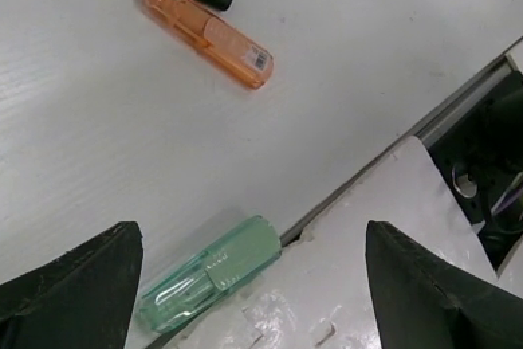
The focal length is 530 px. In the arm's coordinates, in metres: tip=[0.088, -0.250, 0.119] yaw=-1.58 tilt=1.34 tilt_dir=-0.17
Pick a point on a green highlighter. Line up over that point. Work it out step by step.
Green highlighter: at (244, 251)
Going straight down, the gripper lands at: (116, 294)
Error right in the image ≈ 0.061 m
Error up in the image ≈ 0.026 m
Image right, in the arm's axes = (cos(yaw), sin(yaw)) = (cos(-1.58), sin(-1.58)) = (-0.009, -1.000)
Image up, in the arm's axes = (-sin(yaw), cos(yaw)) = (1.000, -0.009)
Move = error right × image right + error up × image up = 0.061 × (-0.009, -1.000) + 0.026 × (1.000, -0.009) = (0.025, -0.061) m
Target = tip + move = (0.088, -0.250) + (0.025, -0.061) = (0.113, -0.311) m
Distance to move = √(0.025² + (-0.061)²) = 0.066 m
Lined up already (within 0.02 m)? 0.066 ≥ 0.02, so no
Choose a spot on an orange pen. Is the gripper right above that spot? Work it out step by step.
Orange pen: at (208, 34)
Going straight down, the gripper lands at: (116, 294)
Error right in the image ≈ 0.033 m
Error up in the image ≈ 0.148 m
Image right, in the arm's axes = (cos(yaw), sin(yaw)) = (cos(-1.58), sin(-1.58)) = (-0.009, -1.000)
Image up, in the arm's axes = (-sin(yaw), cos(yaw)) = (1.000, -0.009)
Move = error right × image right + error up × image up = 0.033 × (-0.009, -1.000) + 0.148 × (1.000, -0.009) = (0.148, -0.034) m
Target = tip + move = (0.088, -0.250) + (0.148, -0.034) = (0.236, -0.284) m
Distance to move = √(0.148² + (-0.034)²) = 0.152 m
Lined up (within 0.02 m)? 0.152 ≥ 0.02, so no
